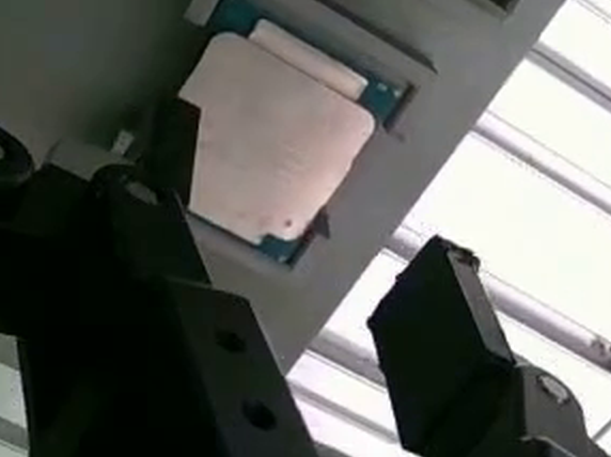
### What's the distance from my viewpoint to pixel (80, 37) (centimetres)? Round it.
20cm from the camera.

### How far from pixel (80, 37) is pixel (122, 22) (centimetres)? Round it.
1cm or so.

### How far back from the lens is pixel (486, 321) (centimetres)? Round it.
The camera is 13cm from pixel (486, 321).

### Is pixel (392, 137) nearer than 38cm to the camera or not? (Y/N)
Y

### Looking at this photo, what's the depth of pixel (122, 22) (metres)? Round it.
It's about 0.20m away.

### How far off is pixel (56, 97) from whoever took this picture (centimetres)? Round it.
The camera is 20cm from pixel (56, 97).

